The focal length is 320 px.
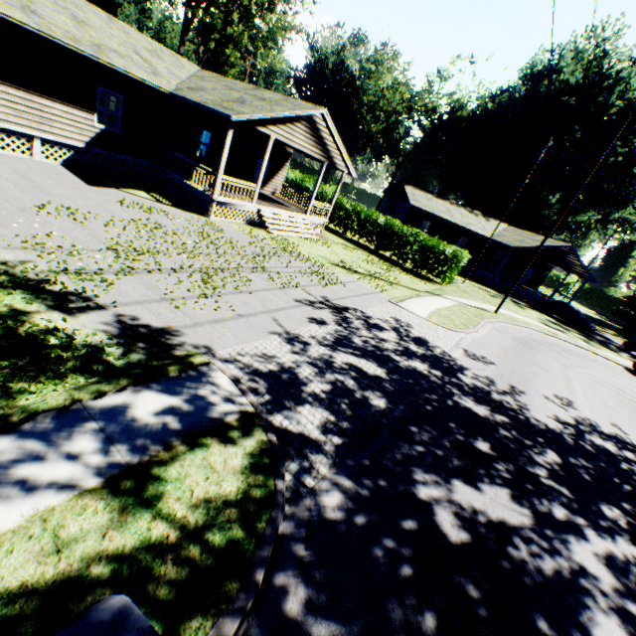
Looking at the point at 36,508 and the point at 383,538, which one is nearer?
the point at 36,508

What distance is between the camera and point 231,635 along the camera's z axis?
2.83 meters

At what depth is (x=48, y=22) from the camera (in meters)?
11.4

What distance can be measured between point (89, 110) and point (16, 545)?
55.9 feet

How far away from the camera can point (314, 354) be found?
7.75m

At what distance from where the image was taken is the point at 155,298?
7.36 meters

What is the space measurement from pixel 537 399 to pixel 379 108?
50.8m

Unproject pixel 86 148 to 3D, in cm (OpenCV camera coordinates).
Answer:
(-1044, -766, 1438)

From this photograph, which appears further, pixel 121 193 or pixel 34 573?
pixel 121 193

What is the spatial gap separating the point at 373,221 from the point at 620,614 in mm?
23849

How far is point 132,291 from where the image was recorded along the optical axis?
725cm

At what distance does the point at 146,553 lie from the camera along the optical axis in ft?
10.2

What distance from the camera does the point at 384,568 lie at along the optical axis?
12.8 ft

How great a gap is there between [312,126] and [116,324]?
15822 millimetres

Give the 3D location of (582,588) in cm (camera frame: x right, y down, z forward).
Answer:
(394, 402, 473)

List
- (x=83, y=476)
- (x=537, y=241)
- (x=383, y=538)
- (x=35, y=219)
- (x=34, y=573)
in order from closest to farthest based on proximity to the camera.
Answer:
(x=34, y=573) < (x=83, y=476) < (x=383, y=538) < (x=35, y=219) < (x=537, y=241)

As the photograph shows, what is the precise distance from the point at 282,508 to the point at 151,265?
24.1ft

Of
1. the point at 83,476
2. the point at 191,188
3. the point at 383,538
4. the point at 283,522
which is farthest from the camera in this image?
the point at 191,188

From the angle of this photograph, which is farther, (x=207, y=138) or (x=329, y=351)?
(x=207, y=138)

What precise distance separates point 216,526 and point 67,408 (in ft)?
8.03

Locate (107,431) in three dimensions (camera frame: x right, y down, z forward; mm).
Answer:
(-2659, 1440, 4023)

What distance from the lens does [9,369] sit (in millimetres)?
4391

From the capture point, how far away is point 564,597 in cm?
448
